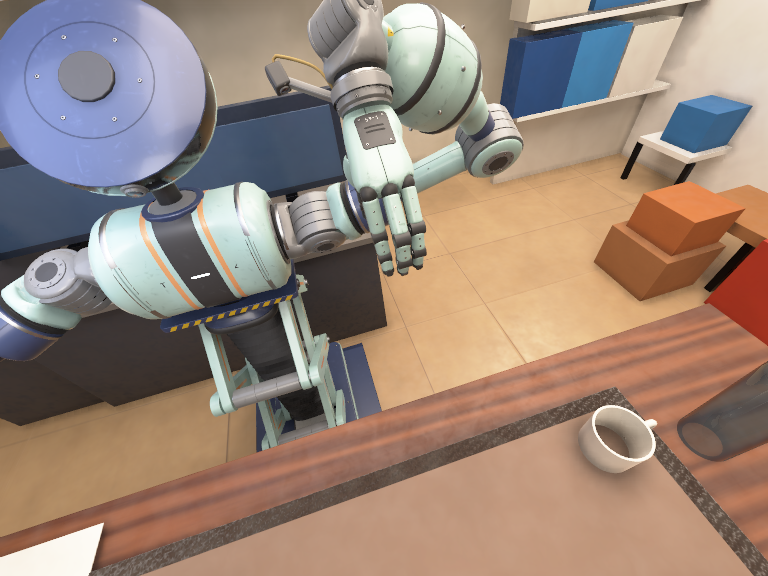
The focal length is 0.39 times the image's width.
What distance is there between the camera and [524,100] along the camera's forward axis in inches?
82.98

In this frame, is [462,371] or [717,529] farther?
[462,371]

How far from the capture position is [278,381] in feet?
2.51

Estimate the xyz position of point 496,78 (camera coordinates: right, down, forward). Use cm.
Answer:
(93.5, -174.2, 264.2)

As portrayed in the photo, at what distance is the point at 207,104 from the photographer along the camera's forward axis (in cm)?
44.6

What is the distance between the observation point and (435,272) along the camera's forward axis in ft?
6.72

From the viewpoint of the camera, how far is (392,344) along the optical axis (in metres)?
1.71

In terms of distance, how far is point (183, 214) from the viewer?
52.1 cm

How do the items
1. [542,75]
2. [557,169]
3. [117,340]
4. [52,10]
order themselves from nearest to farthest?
[52,10]
[117,340]
[542,75]
[557,169]

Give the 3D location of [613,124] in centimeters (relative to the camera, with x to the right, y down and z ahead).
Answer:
(190.4, -135.7, 263.7)

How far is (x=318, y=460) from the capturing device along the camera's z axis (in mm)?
626

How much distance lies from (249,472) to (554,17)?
8.528 ft

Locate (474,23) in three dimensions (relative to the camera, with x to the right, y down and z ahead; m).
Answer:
(0.664, -1.941, 2.332)

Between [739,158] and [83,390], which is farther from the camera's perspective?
[739,158]

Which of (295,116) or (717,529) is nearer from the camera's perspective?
(717,529)

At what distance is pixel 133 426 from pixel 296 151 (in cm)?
150.4

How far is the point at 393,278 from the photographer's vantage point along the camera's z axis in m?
2.05

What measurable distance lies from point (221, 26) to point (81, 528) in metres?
2.52

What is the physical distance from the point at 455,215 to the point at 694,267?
1406mm

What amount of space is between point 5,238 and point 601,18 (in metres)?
3.11

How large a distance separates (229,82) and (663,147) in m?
3.02

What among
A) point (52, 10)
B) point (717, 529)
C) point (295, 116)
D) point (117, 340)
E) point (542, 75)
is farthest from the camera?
point (542, 75)

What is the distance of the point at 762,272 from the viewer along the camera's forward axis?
1427 millimetres
